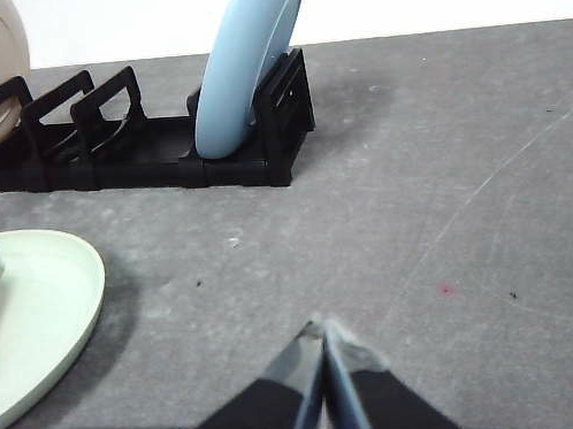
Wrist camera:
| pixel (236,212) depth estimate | 0.411 m |
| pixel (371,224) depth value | 0.364 m |
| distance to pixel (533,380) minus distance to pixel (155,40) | -0.569 m |
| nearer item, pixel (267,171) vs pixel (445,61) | pixel (267,171) |
